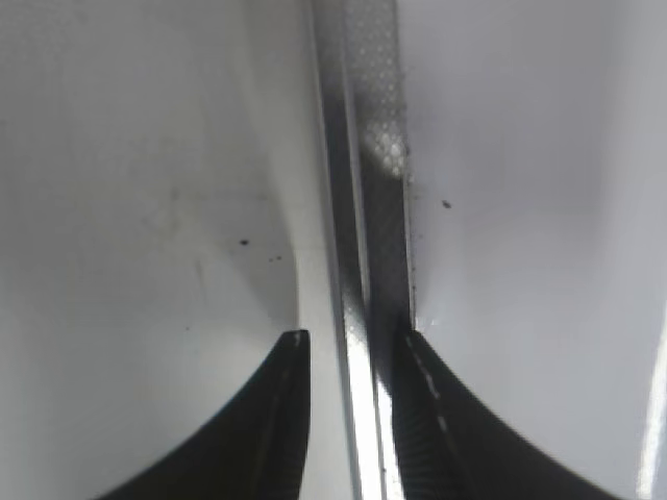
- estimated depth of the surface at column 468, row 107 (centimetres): 10.9
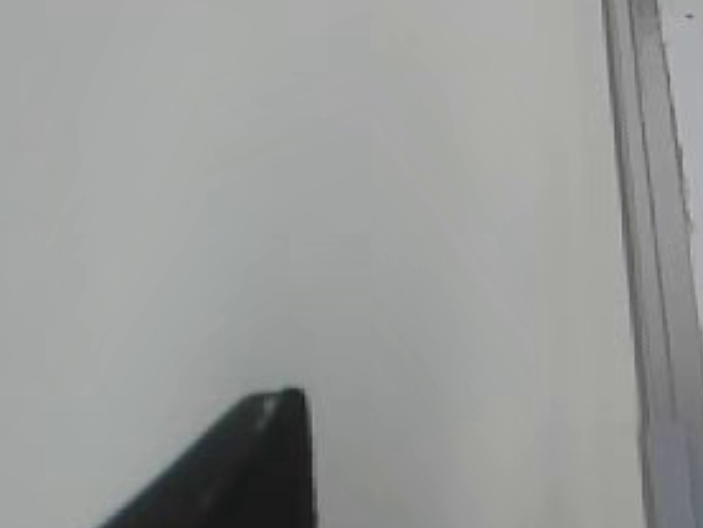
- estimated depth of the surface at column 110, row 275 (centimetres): 42.6
